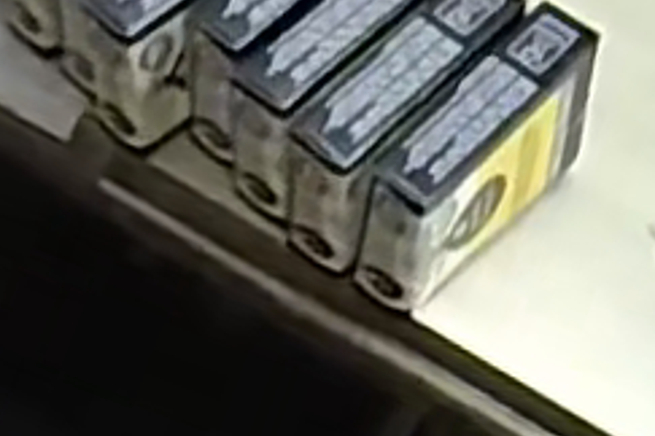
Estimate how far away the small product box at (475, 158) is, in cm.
41.0
